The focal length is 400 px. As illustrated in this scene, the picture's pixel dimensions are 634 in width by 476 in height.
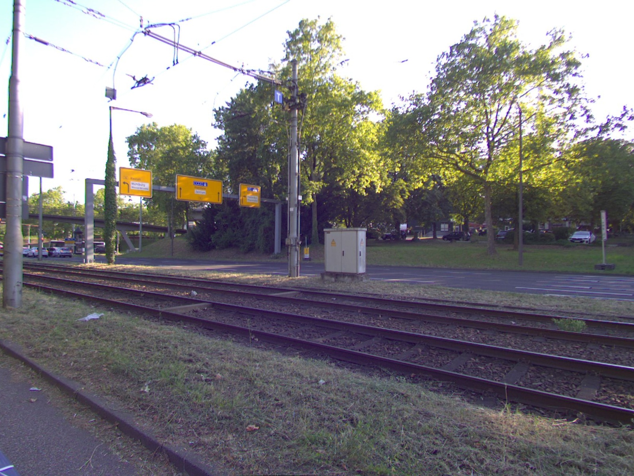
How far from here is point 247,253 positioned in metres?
44.5

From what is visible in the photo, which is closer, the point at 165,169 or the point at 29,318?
the point at 29,318

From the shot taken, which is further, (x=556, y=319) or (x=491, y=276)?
(x=491, y=276)

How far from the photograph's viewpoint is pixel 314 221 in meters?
40.3

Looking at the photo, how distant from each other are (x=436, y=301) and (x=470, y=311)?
1.31 metres

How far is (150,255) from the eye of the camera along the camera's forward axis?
5682 centimetres

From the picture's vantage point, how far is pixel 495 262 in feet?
91.6

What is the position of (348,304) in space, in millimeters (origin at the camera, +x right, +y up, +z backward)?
(804, -1699, -10541)

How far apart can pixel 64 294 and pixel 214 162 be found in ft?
156

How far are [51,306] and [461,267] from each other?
24.2 meters

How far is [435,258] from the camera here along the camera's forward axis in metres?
31.4

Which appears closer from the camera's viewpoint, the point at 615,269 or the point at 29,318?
the point at 29,318

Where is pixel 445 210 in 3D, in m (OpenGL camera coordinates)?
(20.86, 4.46, -66.33)

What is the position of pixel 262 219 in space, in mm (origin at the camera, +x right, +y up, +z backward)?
(-6304, 1995, -44859)

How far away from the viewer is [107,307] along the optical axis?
9.26 m

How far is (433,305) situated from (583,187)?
26544 mm

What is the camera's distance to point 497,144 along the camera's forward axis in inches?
1079

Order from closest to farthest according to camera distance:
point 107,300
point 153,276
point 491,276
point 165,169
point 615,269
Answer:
point 107,300, point 153,276, point 491,276, point 615,269, point 165,169

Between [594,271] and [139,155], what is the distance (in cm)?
6291

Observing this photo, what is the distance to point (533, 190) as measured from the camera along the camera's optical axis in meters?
31.9

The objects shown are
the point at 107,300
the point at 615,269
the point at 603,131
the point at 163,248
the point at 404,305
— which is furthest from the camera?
the point at 163,248

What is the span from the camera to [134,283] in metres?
15.4

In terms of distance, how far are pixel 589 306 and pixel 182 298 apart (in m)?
9.97
